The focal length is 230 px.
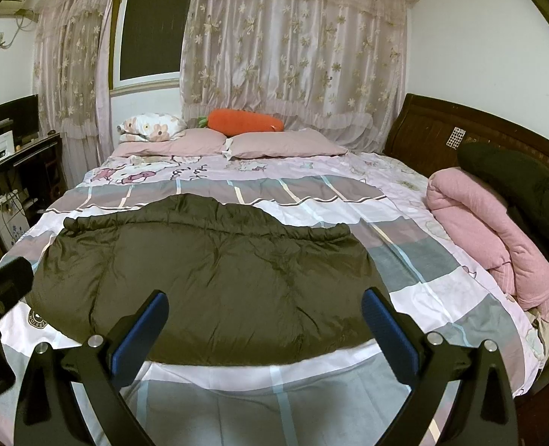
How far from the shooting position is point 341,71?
52.29 inches

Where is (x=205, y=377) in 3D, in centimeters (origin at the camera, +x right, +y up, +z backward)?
(-9.7, -22.0, -26.8)

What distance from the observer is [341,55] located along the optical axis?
1261mm

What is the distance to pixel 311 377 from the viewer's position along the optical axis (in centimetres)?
28.2

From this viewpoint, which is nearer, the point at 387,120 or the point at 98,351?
the point at 98,351

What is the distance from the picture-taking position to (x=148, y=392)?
227 millimetres

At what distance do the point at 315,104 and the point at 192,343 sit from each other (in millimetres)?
1591

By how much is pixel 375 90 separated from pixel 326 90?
1.325ft

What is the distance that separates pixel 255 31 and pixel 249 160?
36.28 inches

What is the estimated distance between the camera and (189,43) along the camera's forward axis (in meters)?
1.072

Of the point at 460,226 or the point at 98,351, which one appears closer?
the point at 98,351

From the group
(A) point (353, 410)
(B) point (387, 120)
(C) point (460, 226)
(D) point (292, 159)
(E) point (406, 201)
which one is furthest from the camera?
(B) point (387, 120)

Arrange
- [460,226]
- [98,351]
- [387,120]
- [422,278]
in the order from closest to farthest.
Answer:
[98,351] < [422,278] < [460,226] < [387,120]

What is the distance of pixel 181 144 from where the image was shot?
1.131 meters

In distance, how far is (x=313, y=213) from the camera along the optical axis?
27.37 inches

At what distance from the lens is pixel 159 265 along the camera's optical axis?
0.907 ft

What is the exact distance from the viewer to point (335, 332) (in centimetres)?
28.7

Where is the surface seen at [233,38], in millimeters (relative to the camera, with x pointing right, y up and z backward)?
(-249, 1179, -1120)

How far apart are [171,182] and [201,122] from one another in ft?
2.310

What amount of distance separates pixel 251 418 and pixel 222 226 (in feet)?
0.941

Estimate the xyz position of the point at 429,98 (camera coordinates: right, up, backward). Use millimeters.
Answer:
(1126, 896, -1221)

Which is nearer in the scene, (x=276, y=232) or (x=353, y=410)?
(x=353, y=410)

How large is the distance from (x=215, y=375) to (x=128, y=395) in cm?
14.1
